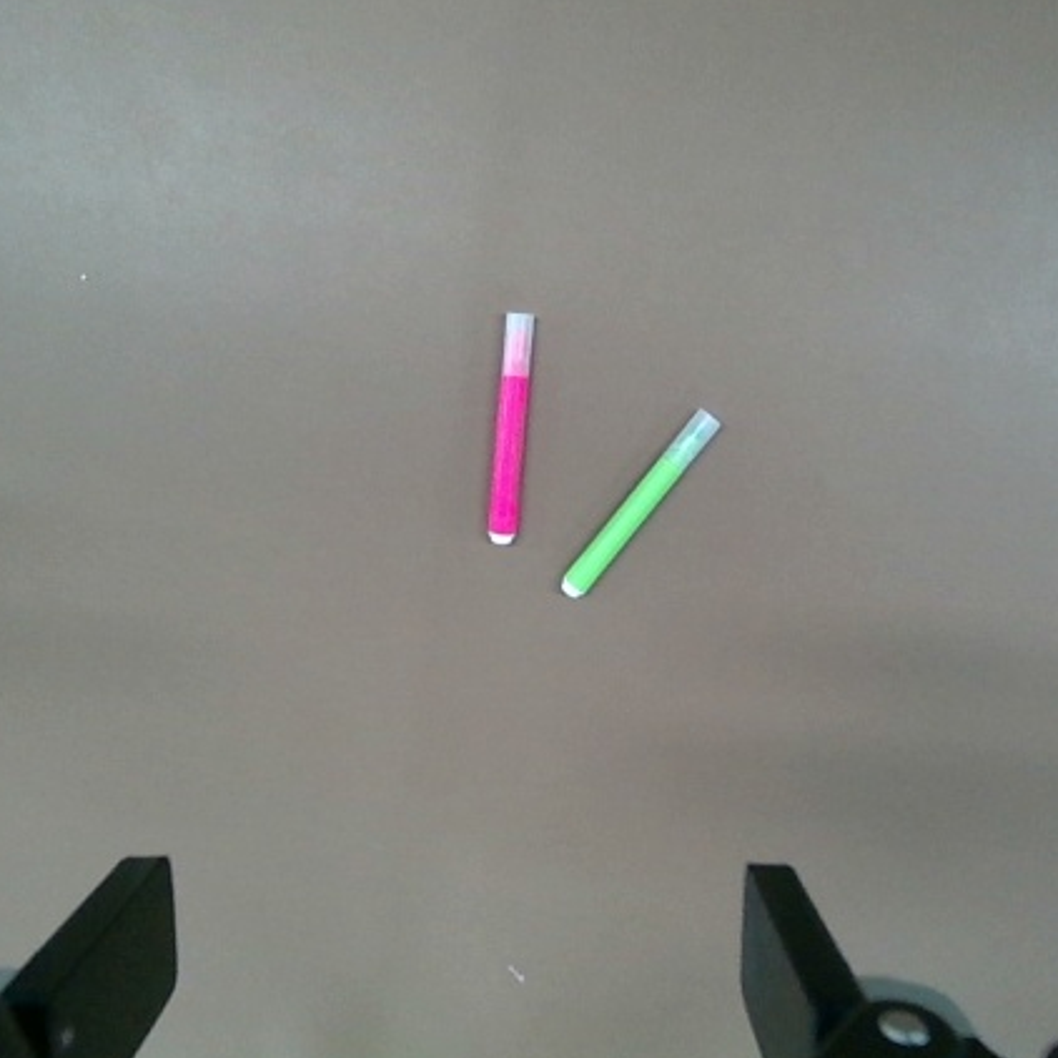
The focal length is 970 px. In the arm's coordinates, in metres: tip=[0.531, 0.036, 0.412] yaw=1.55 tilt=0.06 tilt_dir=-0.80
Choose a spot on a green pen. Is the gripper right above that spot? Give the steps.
Green pen: at (673, 462)
Going straight down, the gripper lands at: (538, 523)
Offset right in the picture ≈ 0.078 m
Offset up in the picture ≈ 0.036 m
Picture right, in the arm's axes = (cos(yaw), sin(yaw)) = (cos(1.55), sin(1.55)) = (0.021, 1.000)
Picture up, in the arm's axes = (-sin(yaw), cos(yaw)) = (-1.000, 0.021)
Move = offset right × picture right + offset up × picture up = 0.078 × (0.021, 1.000) + 0.036 × (-1.000, 0.021) = (-0.034, 0.079) m
Goal = tip + move = (0.531, 0.036) + (-0.034, 0.079) = (0.497, 0.115) m
Length of the move = √((-0.034)² + 0.079²) = 0.086 m
Lined up (within 0.02 m)? 0.086 ≥ 0.02, so no
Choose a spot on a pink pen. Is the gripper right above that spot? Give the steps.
Pink pen: at (517, 324)
Going straight down, the gripper lands at: (538, 523)
Offset right in the picture ≈ -0.010 m
Offset up in the picture ≈ 0.115 m
Picture right, in the arm's axes = (cos(yaw), sin(yaw)) = (cos(1.55), sin(1.55)) = (0.021, 1.000)
Picture up, in the arm's axes = (-sin(yaw), cos(yaw)) = (-1.000, 0.021)
Move = offset right × picture right + offset up × picture up = -0.010 × (0.021, 1.000) + 0.115 × (-1.000, 0.021) = (-0.115, -0.008) m
Goal = tip + move = (0.531, 0.036) + (-0.115, -0.008) = (0.416, 0.028) m
Length of the move = √((-0.115)² + (-0.008)²) = 0.115 m
Lined up (within 0.02 m)? 0.115 ≥ 0.02, so no
